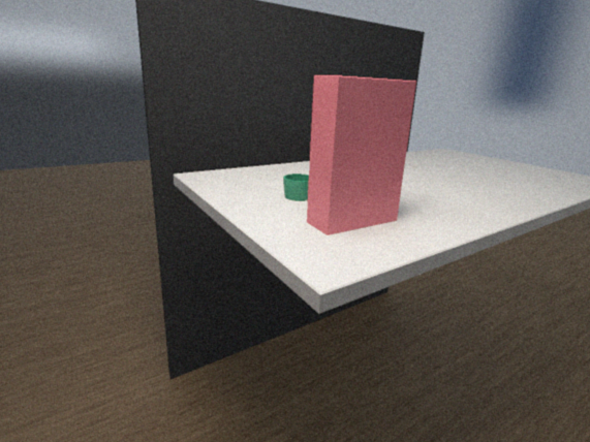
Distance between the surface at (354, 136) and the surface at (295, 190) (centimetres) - 22.3 centimetres
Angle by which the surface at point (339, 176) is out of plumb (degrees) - 0 degrees
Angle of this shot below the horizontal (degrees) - 21 degrees
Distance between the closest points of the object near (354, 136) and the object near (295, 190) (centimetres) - 10.2 centimetres
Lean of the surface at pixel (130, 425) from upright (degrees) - 90 degrees
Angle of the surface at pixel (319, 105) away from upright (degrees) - 0 degrees
